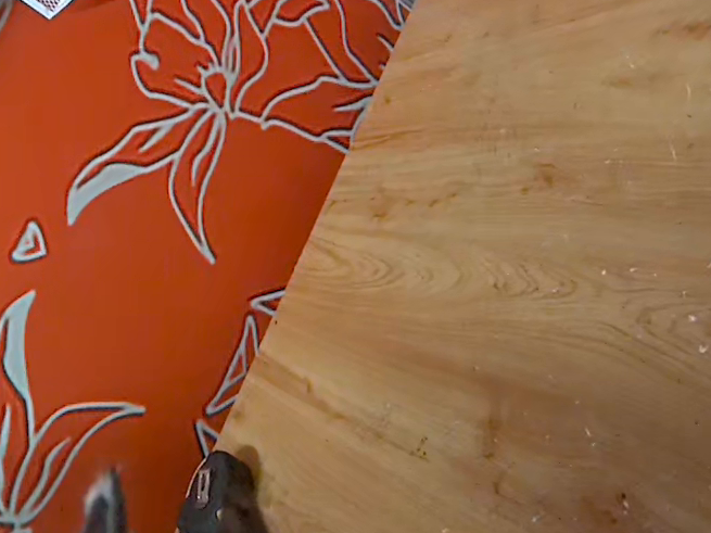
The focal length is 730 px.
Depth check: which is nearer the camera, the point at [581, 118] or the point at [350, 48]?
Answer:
The point at [581, 118]
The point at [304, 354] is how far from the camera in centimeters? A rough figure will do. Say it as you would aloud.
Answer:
Seventy-three centimetres
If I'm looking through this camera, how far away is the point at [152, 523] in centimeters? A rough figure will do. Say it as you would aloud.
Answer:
Eighty centimetres
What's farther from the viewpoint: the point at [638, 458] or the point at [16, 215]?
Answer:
The point at [16, 215]
